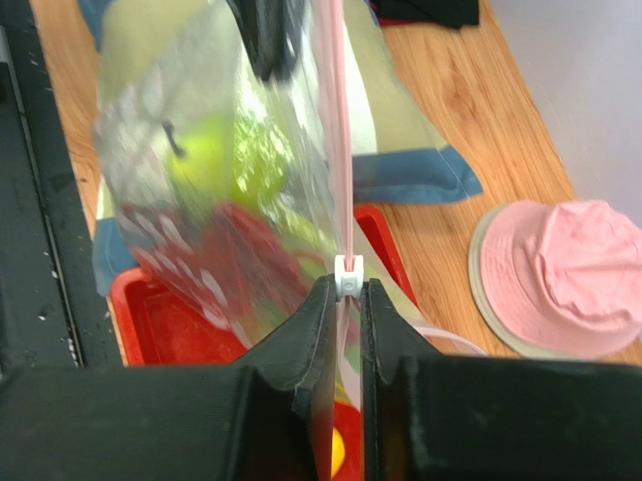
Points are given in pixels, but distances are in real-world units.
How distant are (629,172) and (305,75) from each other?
656mm

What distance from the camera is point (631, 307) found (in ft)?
1.653

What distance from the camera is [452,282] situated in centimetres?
58.8

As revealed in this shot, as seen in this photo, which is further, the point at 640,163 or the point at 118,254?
the point at 640,163

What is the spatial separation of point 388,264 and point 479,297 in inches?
6.95

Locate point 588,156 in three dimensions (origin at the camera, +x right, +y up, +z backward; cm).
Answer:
(42.4, 13.3, -65.3)

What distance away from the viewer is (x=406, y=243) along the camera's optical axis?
23.04 inches

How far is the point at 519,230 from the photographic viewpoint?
558mm

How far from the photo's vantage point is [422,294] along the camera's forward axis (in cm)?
57.2

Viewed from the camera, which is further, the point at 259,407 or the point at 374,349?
the point at 374,349

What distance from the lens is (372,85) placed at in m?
0.461

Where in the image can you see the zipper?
(333, 130)

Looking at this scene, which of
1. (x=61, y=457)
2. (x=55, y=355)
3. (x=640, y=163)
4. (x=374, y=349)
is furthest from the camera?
(x=640, y=163)

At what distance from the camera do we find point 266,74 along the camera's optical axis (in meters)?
0.141

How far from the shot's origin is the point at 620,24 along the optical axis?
562mm

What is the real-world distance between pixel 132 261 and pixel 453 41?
0.608 meters

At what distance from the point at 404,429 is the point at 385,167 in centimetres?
46.5

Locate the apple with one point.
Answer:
(200,161)

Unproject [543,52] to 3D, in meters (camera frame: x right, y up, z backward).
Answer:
(0.366, 0.310, -0.683)
